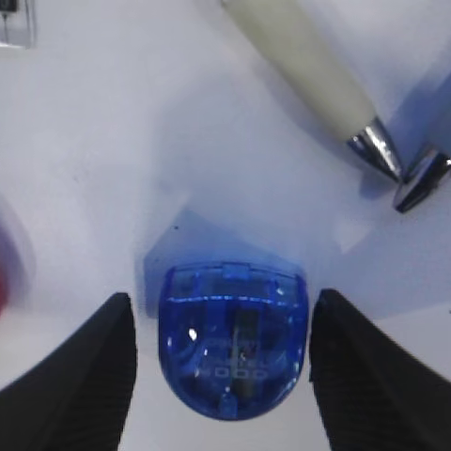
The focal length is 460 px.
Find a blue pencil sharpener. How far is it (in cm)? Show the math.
Position in the image: (234, 318)
Endpoints: (233, 263), (233, 420)
Apparent span = 420 − 263 = 157 px
Physical span ≈ 3.8 cm
Depth = focal length × physical span / apparent span = 460 × 3.8 / 157 = 11.1 cm
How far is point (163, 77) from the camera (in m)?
0.107
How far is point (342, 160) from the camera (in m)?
0.112
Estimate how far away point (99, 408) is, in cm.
8.8
